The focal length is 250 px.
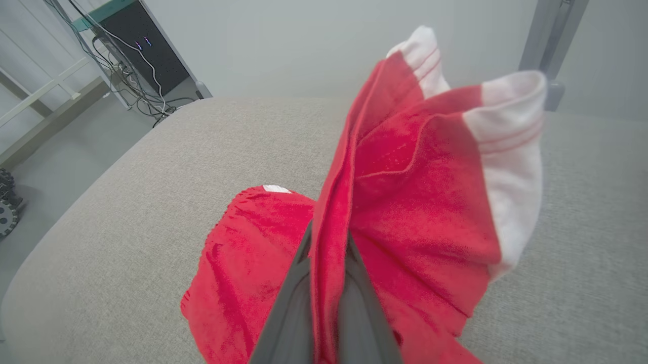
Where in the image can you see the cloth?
(415,201)

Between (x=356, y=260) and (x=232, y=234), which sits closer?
(x=356, y=260)

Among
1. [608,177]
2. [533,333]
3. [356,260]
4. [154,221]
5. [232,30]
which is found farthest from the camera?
[232,30]

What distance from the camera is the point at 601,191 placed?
19.0 centimetres

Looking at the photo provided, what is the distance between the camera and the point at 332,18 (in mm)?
541

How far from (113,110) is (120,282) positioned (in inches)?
68.05

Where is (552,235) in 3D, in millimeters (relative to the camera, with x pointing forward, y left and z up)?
(176, -164, -37)

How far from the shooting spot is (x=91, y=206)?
1.185ft

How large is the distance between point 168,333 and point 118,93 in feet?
5.415

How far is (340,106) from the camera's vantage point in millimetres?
365

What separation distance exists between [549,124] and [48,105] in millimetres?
2367

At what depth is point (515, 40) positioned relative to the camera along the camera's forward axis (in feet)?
1.397

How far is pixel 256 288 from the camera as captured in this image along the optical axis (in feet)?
0.505

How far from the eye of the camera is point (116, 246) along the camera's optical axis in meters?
0.286

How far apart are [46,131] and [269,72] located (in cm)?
171.5

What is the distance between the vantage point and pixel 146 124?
4.492 feet

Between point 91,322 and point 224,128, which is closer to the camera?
point 91,322

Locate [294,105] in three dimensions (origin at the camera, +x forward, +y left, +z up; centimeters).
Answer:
(39.9, 4.7, 12.4)
